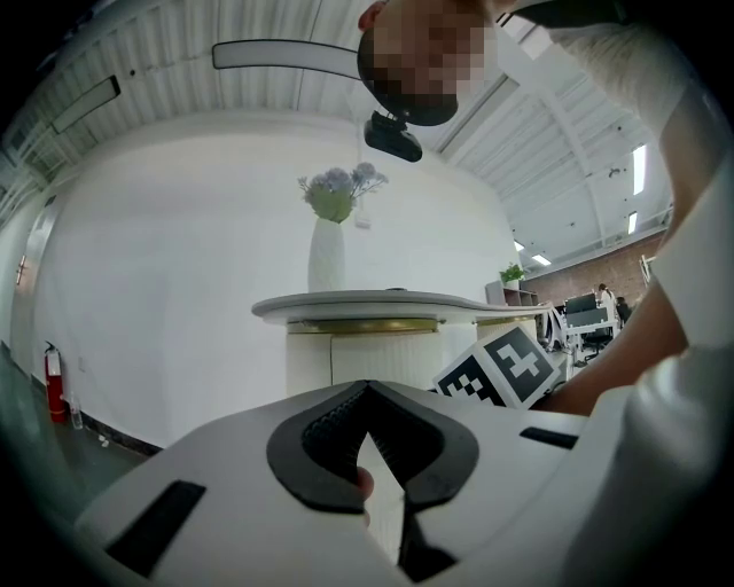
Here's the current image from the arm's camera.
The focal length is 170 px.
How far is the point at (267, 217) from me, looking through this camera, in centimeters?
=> About 80.5 centimeters
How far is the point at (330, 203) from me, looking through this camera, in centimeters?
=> About 32.9 centimeters
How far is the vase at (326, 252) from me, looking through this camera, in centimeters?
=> About 32.4 centimeters
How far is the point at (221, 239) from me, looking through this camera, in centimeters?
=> About 70.4 centimeters
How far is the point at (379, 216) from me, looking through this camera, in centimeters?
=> About 103.3 centimeters
